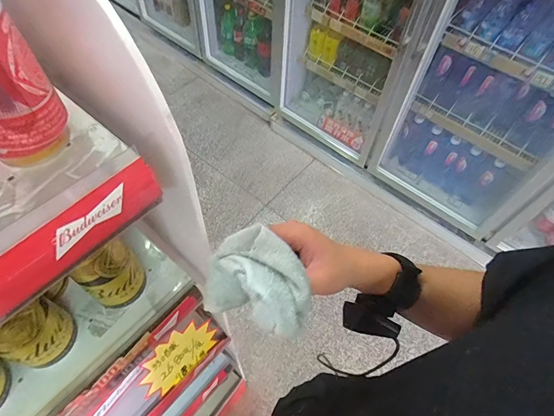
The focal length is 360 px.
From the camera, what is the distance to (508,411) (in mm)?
280

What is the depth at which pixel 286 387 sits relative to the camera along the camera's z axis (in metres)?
1.37

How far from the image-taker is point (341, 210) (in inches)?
71.02

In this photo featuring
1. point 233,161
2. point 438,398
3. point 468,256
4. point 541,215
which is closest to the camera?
point 438,398

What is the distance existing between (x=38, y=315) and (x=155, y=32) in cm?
254.7

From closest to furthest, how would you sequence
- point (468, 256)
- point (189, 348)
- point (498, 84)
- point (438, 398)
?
point (438, 398) → point (189, 348) → point (498, 84) → point (468, 256)

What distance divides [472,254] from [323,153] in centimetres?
86.3

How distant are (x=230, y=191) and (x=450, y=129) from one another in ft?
3.51

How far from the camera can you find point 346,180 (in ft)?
6.27

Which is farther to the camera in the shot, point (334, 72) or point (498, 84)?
point (334, 72)

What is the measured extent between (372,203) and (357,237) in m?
0.21

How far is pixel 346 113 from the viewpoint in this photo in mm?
1761

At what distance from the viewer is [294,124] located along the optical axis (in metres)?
1.92

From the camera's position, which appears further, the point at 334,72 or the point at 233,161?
the point at 233,161

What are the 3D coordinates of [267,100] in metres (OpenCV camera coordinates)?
(-0.054, -0.607, 2.016)

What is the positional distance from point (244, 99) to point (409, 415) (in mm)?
2011

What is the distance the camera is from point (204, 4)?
6.669 feet

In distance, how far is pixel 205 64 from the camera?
2.25m

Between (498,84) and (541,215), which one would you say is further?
(541,215)

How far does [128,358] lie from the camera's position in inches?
16.24

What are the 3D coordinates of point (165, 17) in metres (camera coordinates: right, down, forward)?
(-0.741, -1.266, 2.373)

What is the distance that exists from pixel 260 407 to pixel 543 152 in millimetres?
1386

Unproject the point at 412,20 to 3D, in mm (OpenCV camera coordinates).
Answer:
(445, -615, 1170)
